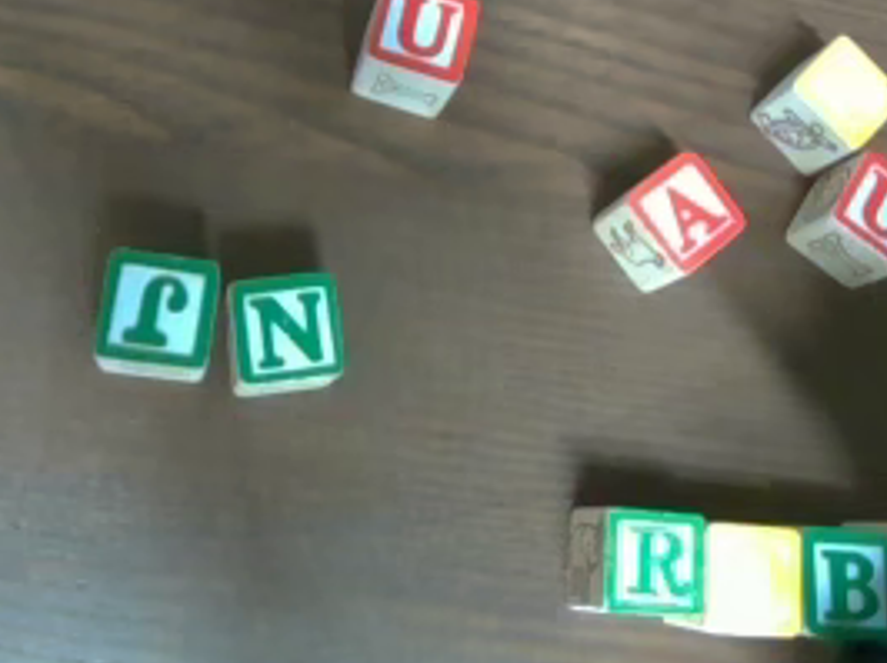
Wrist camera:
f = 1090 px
Measure the width of the red-lettered cube at pixel (x=675, y=218) from the image. In meters, please. Format: JSON
Answer: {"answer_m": 0.039}
Depth to the red-lettered cube at pixel (x=675, y=218), please. In meters, please. Format: JSON
Answer: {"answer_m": 0.331}
